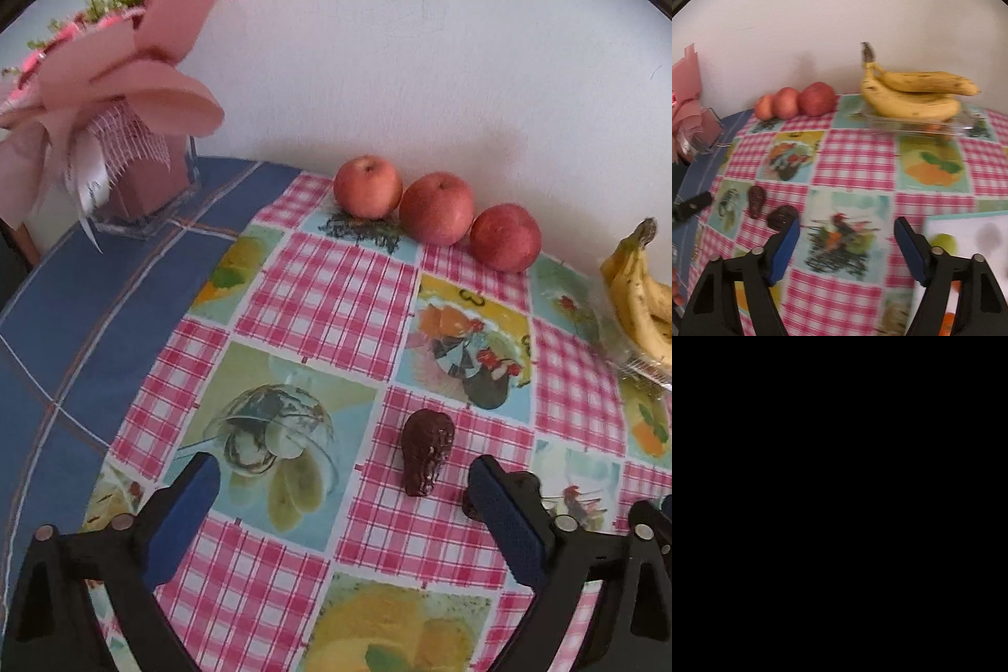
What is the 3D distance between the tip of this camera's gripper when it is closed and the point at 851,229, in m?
0.073

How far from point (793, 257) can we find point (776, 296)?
0.229 feet

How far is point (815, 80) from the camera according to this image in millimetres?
352

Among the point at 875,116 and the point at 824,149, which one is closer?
the point at 875,116

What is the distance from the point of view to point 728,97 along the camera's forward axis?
0.433 meters

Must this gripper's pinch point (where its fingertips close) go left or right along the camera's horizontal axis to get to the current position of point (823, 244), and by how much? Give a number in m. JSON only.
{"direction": "left", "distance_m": 0.029}

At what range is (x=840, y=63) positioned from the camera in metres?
0.304

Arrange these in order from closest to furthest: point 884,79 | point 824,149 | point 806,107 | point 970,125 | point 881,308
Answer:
point 881,308, point 970,125, point 884,79, point 824,149, point 806,107

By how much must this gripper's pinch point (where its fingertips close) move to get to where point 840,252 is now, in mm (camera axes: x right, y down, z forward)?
(-5, 60, 50)

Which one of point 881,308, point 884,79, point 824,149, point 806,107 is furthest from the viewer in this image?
point 806,107

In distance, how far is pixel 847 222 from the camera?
196 millimetres

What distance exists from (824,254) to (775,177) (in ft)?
0.508

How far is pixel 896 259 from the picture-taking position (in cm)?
15.7

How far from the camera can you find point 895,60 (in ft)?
0.863

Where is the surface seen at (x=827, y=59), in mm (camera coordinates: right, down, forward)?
(-31, -249, 301)

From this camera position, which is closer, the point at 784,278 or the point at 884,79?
the point at 784,278

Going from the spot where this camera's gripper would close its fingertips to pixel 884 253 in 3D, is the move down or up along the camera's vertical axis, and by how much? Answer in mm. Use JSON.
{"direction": "down", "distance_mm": 58}

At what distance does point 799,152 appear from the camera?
0.279 meters

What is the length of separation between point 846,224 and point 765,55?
1.426ft

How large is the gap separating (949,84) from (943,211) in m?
0.193

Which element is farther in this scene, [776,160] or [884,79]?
[776,160]

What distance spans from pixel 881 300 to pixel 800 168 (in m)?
0.229

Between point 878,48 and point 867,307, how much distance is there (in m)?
0.435

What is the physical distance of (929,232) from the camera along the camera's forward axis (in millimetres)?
158

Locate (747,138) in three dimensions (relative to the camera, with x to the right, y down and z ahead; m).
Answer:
(-0.237, -0.079, 0.354)

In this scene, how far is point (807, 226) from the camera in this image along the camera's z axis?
0.205m

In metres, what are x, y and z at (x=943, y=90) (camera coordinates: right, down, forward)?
(0.163, -0.128, 0.193)
